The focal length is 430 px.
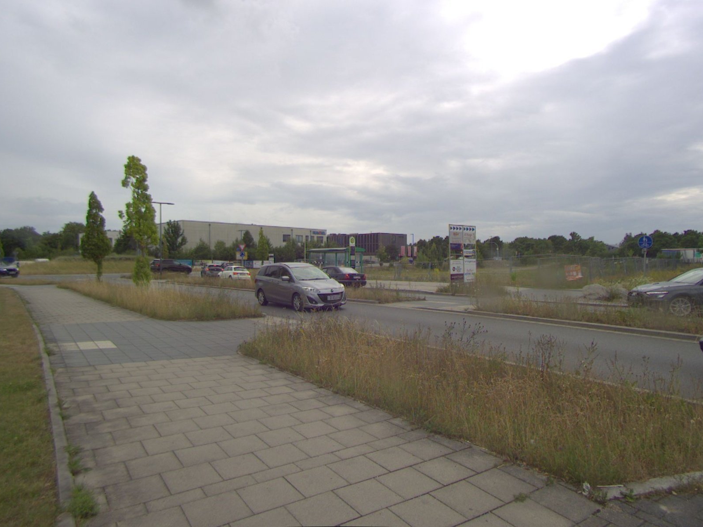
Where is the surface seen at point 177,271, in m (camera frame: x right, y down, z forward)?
(-16.83, 0.77, 41.35)

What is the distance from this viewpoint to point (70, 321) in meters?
10.7

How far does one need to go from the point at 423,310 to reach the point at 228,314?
19.3 feet

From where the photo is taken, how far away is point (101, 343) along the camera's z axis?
7.88m

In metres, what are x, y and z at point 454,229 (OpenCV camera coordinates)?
(5.40, -1.71, 22.90)

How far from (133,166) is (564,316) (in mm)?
17701

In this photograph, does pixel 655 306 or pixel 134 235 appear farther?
pixel 134 235

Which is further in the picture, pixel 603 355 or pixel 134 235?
pixel 134 235

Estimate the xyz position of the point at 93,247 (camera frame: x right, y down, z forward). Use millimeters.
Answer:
(-16152, -936, 26760)

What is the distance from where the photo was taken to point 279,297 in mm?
15500

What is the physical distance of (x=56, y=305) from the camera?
14401mm

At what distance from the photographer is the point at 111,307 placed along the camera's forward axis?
46.8 ft

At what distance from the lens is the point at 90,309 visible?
13.5m

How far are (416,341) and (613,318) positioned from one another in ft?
18.1

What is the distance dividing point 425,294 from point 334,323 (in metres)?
11.4

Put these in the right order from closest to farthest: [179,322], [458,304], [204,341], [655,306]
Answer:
1. [204,341]
2. [655,306]
3. [179,322]
4. [458,304]

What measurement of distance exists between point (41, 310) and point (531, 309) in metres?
14.4

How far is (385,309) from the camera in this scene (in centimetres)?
1365

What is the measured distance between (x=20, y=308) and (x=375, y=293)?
1150cm

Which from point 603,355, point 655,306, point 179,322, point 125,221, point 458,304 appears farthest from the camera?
point 125,221

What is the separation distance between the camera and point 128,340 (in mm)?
8263

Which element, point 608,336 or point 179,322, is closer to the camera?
point 608,336

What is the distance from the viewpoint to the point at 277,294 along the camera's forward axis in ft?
51.2
